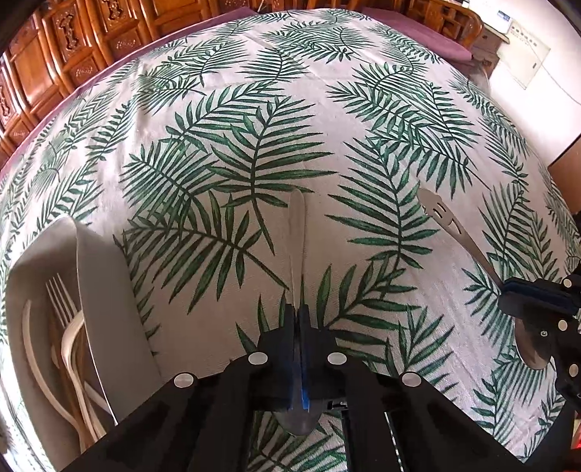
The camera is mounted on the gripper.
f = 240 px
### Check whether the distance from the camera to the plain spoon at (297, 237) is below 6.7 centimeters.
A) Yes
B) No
B

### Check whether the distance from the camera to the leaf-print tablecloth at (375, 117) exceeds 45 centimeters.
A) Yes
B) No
B

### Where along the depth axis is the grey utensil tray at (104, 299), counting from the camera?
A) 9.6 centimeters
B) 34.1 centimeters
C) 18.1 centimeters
A

